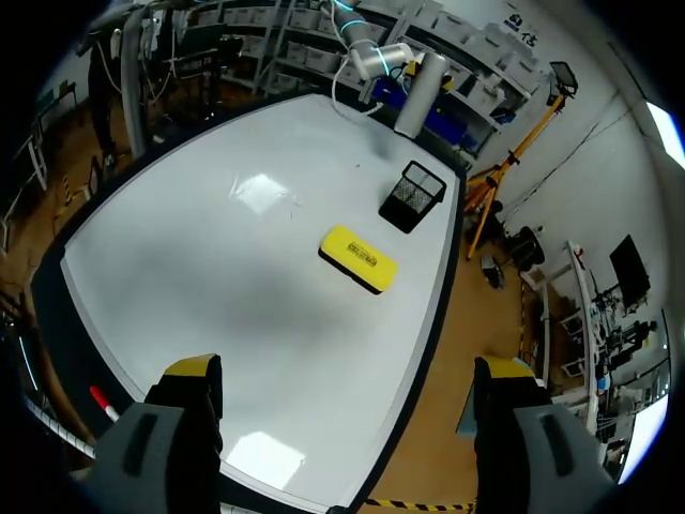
- Guess how far the spot at pixel (241, 210) is from the lens.
- 310 mm
- Guess how far the spot at pixel (308, 86) is from the lens.
- 1794 mm
- Guess how far the spot at pixel (232, 187) is from the lens.
- 325 mm
- Guess how far the spot at pixel (279, 170) is from the lens.
- 380 mm
- Guess how far the spot at pixel (425, 230) is from the lens.
- 434 mm
- Guess how far the spot at pixel (249, 432) is from the lens.
- 175 mm
